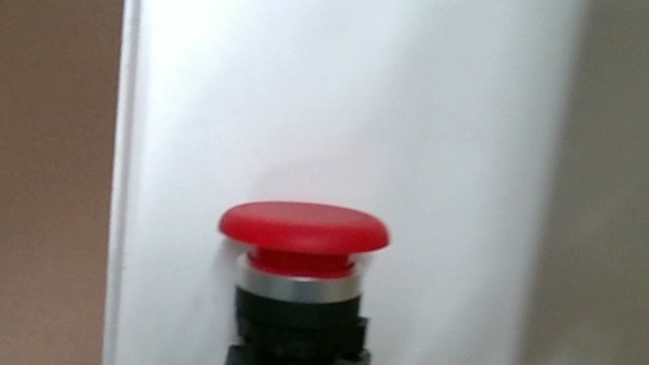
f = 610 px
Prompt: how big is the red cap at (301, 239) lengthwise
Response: 5.4 cm.

